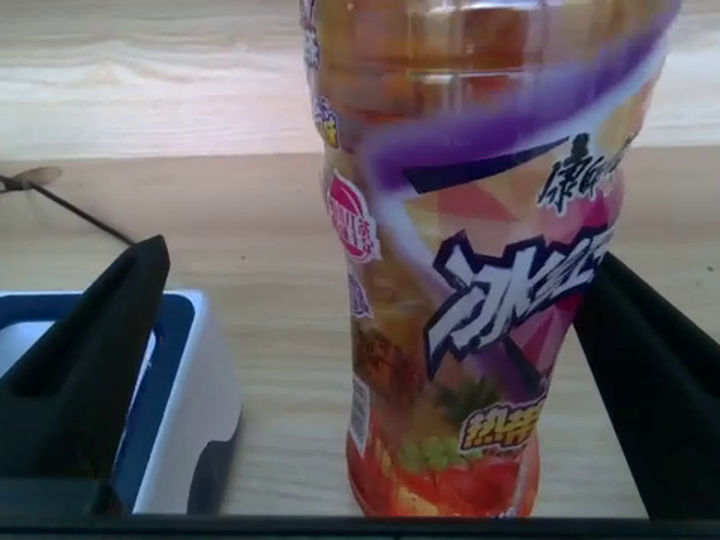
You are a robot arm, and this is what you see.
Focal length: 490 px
In this picture, how far from the camera is the spot at pixel column 17, row 51 in cm? Return JSON.
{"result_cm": 39.0}
depth from camera for the spot at pixel column 96, row 24
Measure in cm. Return JSON.
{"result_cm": 37.9}
Which one is closer up, the spot at pixel column 591, row 509 or the spot at pixel column 689, row 416? Return JSON.
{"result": "spot at pixel column 689, row 416"}
Distance of the spot at pixel column 705, row 444 from camera < 4 centimeters? Return JSON.
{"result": false}
does the spot at pixel column 413, row 375 sit closer to the lens than the spot at pixel column 164, row 467 does
Return JSON.
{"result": true}
How far from the spot at pixel column 591, row 509 is the spot at pixel column 705, row 444 in cm? Return JSON.
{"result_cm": 12.4}
